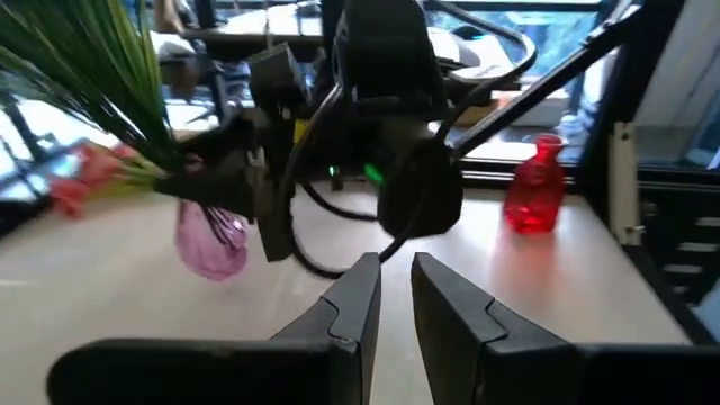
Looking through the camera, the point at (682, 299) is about 355 millimetres away.
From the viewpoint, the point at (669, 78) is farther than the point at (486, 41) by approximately 1458 millimetres.
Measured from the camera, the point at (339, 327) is 62 millimetres away.
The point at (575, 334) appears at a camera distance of 321 millimetres.
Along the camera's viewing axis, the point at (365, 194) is 527 millimetres out.
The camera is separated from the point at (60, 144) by 2544 millimetres.
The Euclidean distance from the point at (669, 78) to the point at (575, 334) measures 3231 millimetres.
